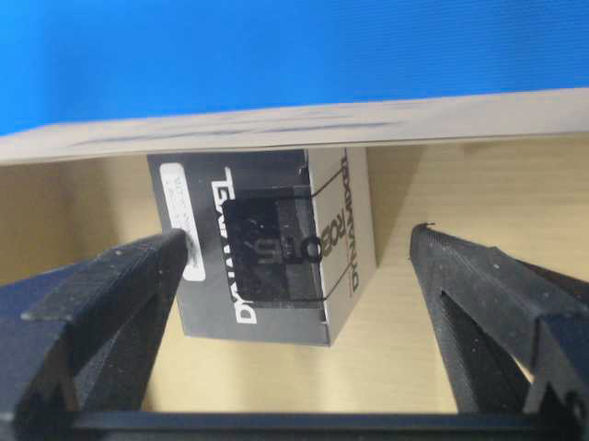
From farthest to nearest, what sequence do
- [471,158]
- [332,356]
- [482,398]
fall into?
[332,356] → [471,158] → [482,398]

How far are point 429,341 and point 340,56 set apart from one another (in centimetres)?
10.3

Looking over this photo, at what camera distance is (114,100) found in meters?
0.219

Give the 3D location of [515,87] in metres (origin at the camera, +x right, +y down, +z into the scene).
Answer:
(0.065, -0.041, 0.172)

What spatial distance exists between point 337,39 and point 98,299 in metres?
0.120

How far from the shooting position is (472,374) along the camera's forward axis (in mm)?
125

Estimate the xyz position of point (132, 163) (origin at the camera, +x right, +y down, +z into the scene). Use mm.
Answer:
(-59, -25, 225)

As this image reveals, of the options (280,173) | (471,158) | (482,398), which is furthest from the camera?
(471,158)

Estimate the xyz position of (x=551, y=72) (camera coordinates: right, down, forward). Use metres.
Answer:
(0.073, -0.044, 0.168)

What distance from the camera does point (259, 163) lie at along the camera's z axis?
0.481 ft

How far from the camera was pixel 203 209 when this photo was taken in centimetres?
15.7

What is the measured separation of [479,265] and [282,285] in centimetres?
5.5

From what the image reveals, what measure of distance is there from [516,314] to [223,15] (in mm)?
138

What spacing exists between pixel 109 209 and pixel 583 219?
169mm

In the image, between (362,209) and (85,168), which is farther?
(85,168)

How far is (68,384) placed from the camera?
92mm

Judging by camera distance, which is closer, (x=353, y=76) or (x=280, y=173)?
(x=280, y=173)

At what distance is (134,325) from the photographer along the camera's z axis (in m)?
0.129

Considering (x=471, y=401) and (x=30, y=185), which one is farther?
(x=30, y=185)

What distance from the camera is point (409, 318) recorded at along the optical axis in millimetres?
211

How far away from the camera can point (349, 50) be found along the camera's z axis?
18.5 cm

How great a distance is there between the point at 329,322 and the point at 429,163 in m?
0.063

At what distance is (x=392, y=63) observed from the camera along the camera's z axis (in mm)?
182
